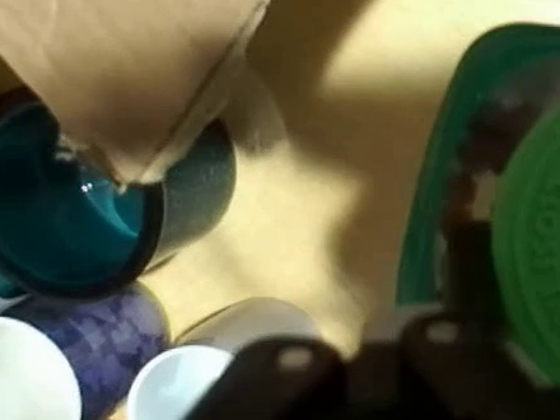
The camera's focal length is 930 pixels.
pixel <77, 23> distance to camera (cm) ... 25.8
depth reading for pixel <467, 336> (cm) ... 12.1
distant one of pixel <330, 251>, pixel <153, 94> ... pixel <330, 251>
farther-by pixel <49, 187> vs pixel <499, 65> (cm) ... 33.1
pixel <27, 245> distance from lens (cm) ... 48.1
